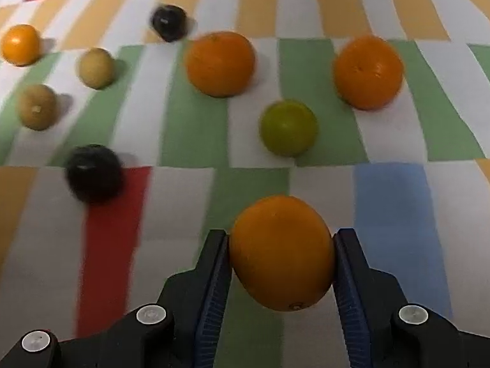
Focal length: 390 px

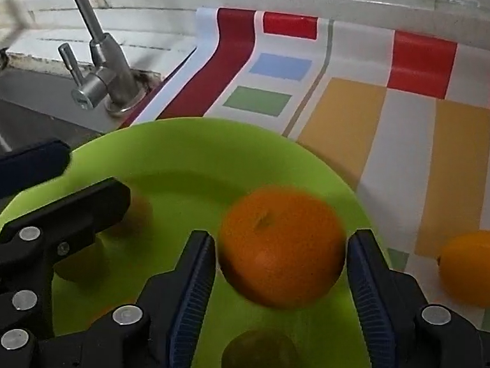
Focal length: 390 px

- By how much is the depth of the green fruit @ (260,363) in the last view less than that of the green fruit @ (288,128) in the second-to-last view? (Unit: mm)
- 72mm
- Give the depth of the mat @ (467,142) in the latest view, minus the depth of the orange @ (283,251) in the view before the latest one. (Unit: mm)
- 105mm
